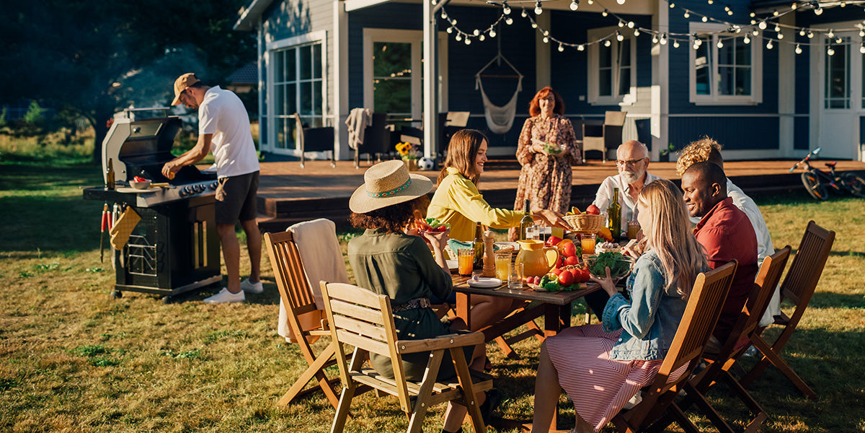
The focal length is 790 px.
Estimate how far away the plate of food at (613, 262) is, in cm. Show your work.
Endpoints: (587, 263), (630, 267)
True size ≈ 18.7 cm
Size in the image = √((630 − 587)² + (267 − 263)²) = 43 px
Distance from the camera = focal length × true size ÷ size in the image = 790 × 18.7 ÷ 43 = 343.6 cm
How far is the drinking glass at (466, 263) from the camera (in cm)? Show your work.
Endpoints: (465, 247), (465, 275)
True size ≈ 12.8 cm
Size in the image = 275 − 247 = 28 px
Distance from the camera = focal length × true size ÷ size in the image = 790 × 12.8 ÷ 28 = 361.1 cm
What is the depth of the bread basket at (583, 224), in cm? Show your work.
Endpoints: (561, 217), (605, 219)
True size ≈ 21.6 cm
Size in the image = √((605 − 561)² + (219 − 217)²) = 44 px
Distance from the camera = focal length × true size ÷ size in the image = 790 × 21.6 ÷ 44 = 387.8 cm
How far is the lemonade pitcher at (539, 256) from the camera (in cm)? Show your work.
Endpoints: (516, 258), (557, 258)
True size ≈ 18.0 cm
Size in the image = 557 − 516 = 41 px
Distance from the camera = focal length × true size ÷ size in the image = 790 × 18.0 ÷ 41 = 346.8 cm
